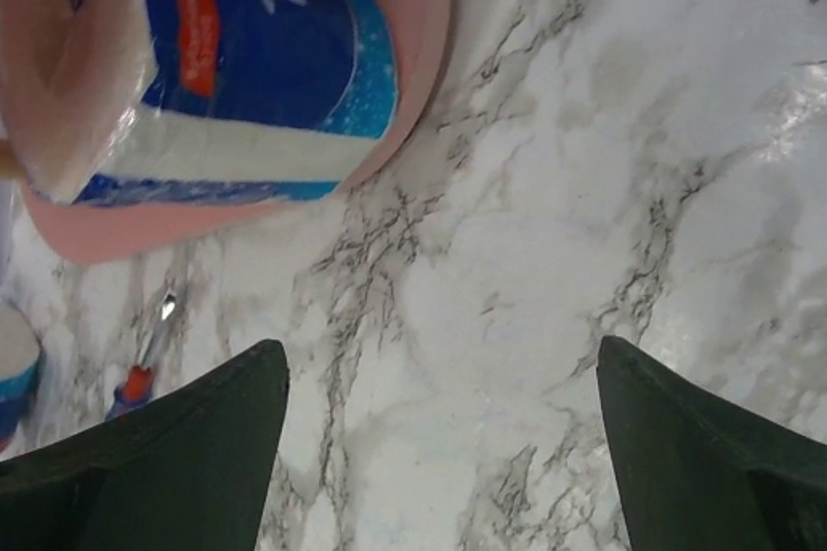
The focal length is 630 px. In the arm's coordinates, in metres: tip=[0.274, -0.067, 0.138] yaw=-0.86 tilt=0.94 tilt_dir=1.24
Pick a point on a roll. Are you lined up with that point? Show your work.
Roll: at (181, 61)
Going straight down, the gripper lands at: (630, 293)
Gap right in the image ≈ -0.086 m
Gap up in the image ≈ 0.078 m
Image right, in the arm's axes = (cos(yaw), sin(yaw)) = (cos(-0.86), sin(-0.86)) = (0.652, -0.758)
Image up, in the arm's axes = (-sin(yaw), cos(yaw)) = (0.758, 0.652)
Move = gap right × image right + gap up × image up = -0.086 × (0.652, -0.758) + 0.078 × (0.758, 0.652) = (0.003, 0.116) m
Goal = tip + move = (0.274, -0.067) + (0.003, 0.116) = (0.277, 0.049) m
Distance to move = √(0.003² + 0.116²) = 0.116 m
Lined up (within 0.02 m)? 0.116 ≥ 0.02, so no
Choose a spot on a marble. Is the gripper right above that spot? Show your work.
Marble: at (691, 148)
Going straight down, the gripper lands at: (630, 293)
Gap right in the image ≈ 0.023 m
Gap up in the image ≈ 0.056 m
Image right, in the arm's axes = (cos(yaw), sin(yaw)) = (cos(-0.86), sin(-0.86)) = (0.652, -0.758)
Image up, in the arm's axes = (-sin(yaw), cos(yaw)) = (0.758, 0.652)
Move = gap right × image right + gap up × image up = 0.023 × (0.652, -0.758) + 0.056 × (0.758, 0.652) = (0.057, 0.019) m
Goal = tip + move = (0.274, -0.067) + (0.057, 0.019) = (0.331, -0.048) m
Distance to move = √(0.057² + 0.019²) = 0.060 m
Lined up (within 0.02 m)? 0.060 ≥ 0.02, so no
